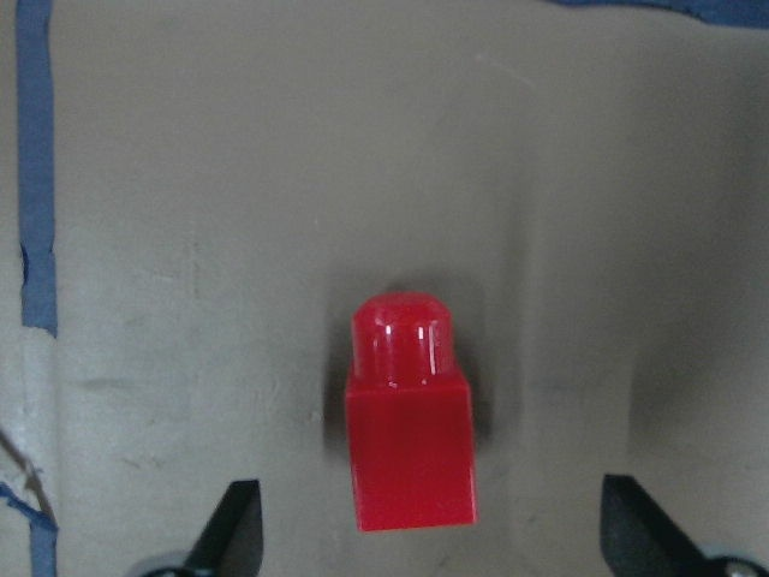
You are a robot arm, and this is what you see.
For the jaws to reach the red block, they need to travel 0.2 inches to the left, 1.1 inches up and 0.7 inches back.
